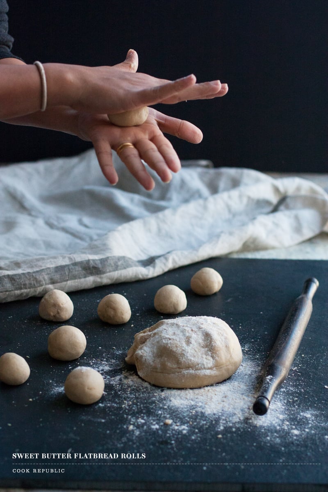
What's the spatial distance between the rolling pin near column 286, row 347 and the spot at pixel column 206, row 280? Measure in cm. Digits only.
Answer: 19.3
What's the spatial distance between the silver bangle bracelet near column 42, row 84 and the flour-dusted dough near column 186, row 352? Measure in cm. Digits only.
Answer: 30.6
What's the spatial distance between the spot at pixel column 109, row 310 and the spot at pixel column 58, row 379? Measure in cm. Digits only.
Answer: 12.8
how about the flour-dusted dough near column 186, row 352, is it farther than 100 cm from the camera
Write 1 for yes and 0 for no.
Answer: 0
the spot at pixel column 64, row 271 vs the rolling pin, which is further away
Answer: spot at pixel column 64, row 271
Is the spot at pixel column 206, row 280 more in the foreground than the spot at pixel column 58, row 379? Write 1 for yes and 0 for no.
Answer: 0
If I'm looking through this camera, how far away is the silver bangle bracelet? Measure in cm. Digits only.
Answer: 78.4
